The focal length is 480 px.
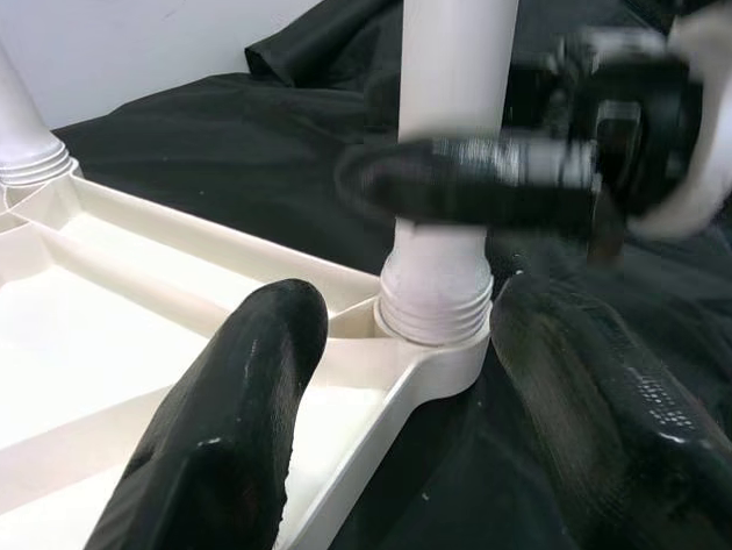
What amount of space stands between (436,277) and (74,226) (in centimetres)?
28.1

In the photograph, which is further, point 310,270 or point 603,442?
point 310,270

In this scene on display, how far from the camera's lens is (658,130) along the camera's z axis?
129mm

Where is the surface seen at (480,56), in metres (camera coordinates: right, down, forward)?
(0.035, -0.067, 0.142)

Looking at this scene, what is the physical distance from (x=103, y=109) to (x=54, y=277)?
0.32 metres

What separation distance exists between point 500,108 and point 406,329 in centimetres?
9.6

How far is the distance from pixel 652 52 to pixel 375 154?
0.276 ft

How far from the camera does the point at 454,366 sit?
0.689 feet

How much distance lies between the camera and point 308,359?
9.1cm

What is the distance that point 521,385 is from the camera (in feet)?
0.29

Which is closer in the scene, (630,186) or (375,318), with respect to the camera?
(630,186)

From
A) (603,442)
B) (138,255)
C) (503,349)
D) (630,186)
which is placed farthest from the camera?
(138,255)

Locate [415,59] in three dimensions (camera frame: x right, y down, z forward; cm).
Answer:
(1.6, -6.8, 14.8)

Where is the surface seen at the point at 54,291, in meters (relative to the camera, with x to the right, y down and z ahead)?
(-0.199, 0.010, 0.298)

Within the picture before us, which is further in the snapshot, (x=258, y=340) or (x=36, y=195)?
(x=36, y=195)

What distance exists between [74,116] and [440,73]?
520mm

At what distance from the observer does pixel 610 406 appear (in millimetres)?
60

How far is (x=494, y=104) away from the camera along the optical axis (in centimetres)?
15.1

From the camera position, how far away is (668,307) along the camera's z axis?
28.8 cm

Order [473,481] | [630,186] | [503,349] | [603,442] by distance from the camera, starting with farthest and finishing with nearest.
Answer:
[473,481] > [630,186] > [503,349] > [603,442]

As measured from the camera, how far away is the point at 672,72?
12.7cm

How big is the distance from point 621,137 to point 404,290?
97 millimetres

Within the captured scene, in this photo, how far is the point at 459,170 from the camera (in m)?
0.13
